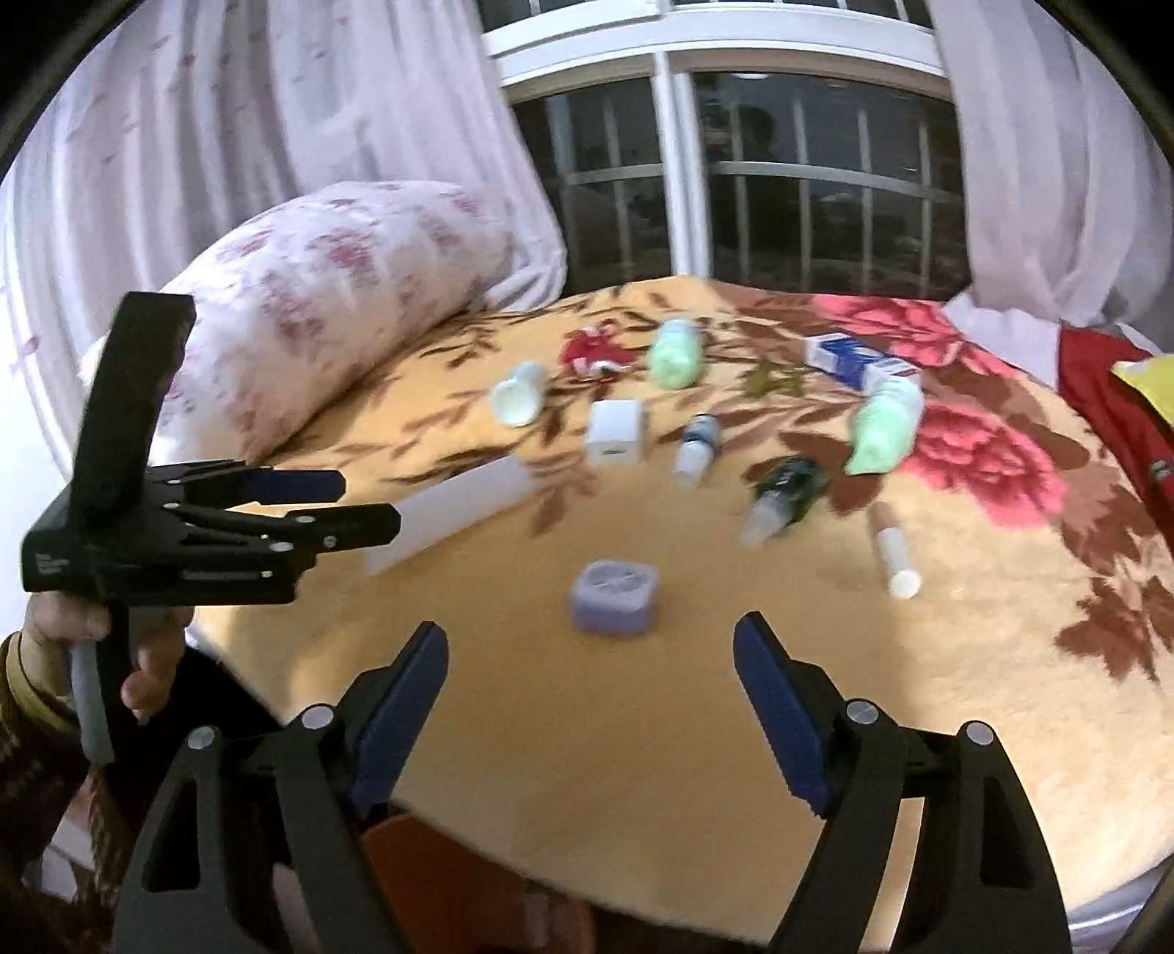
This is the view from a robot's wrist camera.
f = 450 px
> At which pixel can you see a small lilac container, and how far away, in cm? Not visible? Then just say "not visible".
(613, 596), 17.5 cm
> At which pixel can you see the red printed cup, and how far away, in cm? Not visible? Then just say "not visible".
not visible
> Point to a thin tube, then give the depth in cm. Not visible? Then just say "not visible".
(892, 551), 20.0 cm
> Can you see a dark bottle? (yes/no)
yes
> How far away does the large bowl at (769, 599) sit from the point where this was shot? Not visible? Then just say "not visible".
not visible
